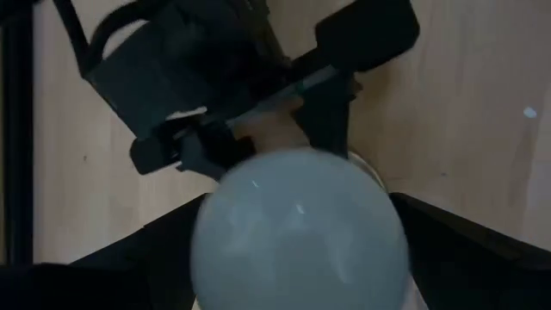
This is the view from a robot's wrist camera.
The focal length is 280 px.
Question: Is the white globe at (299, 248) less than 0.9 inches from where the fingers end? Reply YES or NO.
Answer: NO

